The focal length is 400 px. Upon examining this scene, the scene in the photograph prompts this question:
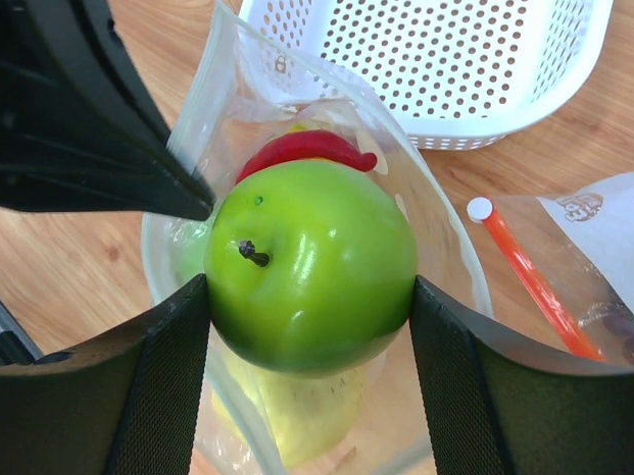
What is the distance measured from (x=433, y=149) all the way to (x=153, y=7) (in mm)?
350

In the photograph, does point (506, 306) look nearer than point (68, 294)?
Yes

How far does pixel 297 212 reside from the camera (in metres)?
0.12

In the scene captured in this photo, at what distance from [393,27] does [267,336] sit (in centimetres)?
32.9

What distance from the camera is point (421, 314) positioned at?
13.1 cm

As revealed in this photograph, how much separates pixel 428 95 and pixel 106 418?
0.33 metres

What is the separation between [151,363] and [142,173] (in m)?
0.08

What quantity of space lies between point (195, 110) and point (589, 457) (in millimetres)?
145

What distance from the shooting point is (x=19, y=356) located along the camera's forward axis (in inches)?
14.69

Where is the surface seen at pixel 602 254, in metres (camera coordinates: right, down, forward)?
(0.152, 0.009, 0.208)

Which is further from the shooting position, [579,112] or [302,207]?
[579,112]

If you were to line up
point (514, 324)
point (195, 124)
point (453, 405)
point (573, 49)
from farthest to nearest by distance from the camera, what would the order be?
point (514, 324) > point (573, 49) > point (195, 124) > point (453, 405)

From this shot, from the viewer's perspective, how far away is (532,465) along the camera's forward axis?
0.224ft

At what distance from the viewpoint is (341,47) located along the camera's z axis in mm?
359

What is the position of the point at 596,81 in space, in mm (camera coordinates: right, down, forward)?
(218, -122, 304)

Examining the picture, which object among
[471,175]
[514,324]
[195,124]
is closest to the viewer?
[195,124]

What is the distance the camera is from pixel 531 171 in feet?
0.99

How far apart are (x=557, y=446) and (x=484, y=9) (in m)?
0.37

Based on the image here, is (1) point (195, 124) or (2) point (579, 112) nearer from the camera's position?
(1) point (195, 124)

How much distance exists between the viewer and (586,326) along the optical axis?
216 millimetres

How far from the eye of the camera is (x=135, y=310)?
14.10 inches

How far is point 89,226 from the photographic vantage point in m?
0.39

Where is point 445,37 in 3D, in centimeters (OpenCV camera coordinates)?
(11.1, -17.3, 33.6)
